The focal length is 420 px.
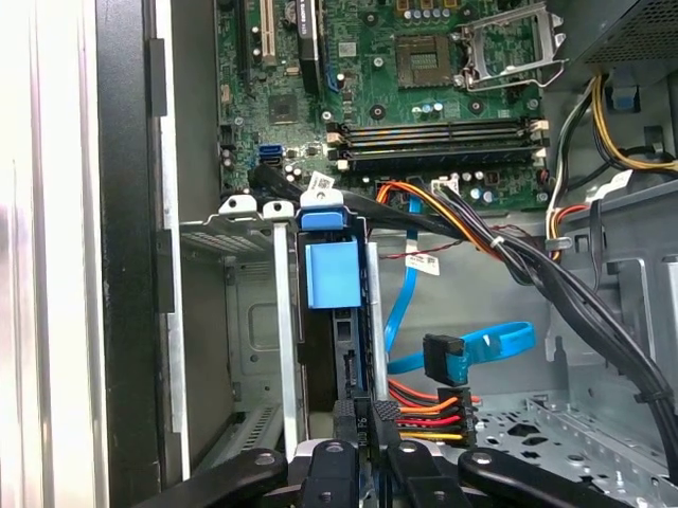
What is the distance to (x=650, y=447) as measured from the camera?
0.22 m

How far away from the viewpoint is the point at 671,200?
201mm

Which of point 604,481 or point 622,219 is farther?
point 622,219

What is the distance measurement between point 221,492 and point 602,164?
352mm

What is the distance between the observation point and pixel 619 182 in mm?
238

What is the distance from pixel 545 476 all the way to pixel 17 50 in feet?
1.49

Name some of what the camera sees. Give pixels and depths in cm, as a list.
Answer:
- disk (331, 270): 16.9 cm

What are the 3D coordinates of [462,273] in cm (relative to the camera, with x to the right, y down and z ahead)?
(9.8, 1.2, 32.9)

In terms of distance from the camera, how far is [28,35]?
343 mm

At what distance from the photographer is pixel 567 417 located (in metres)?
0.29

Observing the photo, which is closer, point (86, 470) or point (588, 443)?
point (588, 443)

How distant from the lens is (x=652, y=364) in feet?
0.63

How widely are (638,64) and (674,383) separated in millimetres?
230

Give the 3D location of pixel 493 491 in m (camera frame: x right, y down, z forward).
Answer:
(0.039, 0.057, 0.102)

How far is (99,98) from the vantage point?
6.17 inches

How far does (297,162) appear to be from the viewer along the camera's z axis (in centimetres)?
31.5

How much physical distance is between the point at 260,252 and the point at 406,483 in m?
0.23

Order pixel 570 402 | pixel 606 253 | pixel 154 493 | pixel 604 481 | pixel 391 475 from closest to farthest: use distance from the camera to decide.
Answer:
pixel 391 475, pixel 154 493, pixel 604 481, pixel 606 253, pixel 570 402
